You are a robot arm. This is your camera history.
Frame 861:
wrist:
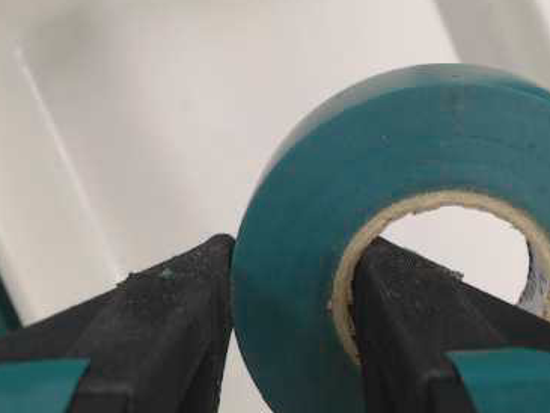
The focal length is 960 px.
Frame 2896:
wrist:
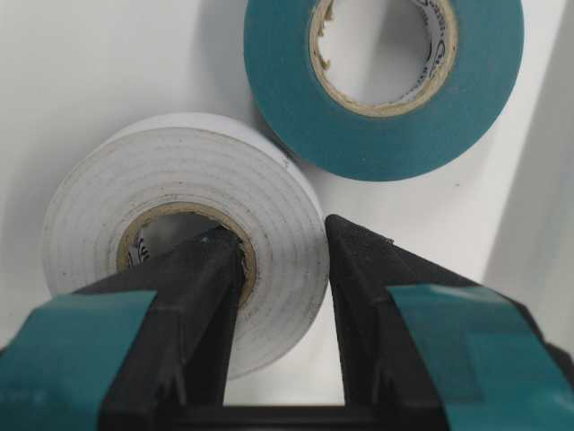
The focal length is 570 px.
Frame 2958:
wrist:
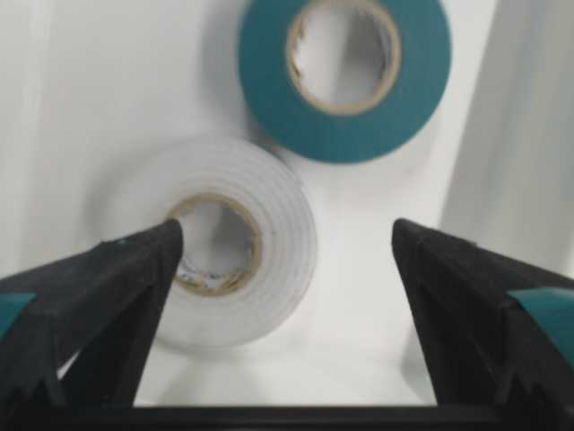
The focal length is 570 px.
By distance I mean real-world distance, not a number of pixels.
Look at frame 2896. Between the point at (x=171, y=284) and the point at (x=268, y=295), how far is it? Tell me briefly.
Just about 4 centimetres.

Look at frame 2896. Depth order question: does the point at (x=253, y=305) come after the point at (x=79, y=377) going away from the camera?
Yep

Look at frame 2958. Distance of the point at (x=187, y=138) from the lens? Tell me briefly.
Roughly 21 centimetres from the viewpoint.

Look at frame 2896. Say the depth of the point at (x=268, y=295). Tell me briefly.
Maybe 14 centimetres.

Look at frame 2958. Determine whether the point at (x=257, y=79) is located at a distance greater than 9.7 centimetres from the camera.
Yep

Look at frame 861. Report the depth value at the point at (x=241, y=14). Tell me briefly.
Close to 36 centimetres.

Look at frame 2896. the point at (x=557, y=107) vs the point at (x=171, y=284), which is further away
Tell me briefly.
I think the point at (x=557, y=107).

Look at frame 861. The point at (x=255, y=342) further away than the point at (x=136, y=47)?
Nope

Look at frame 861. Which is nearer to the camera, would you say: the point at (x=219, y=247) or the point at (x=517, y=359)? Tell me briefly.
The point at (x=517, y=359), I think.

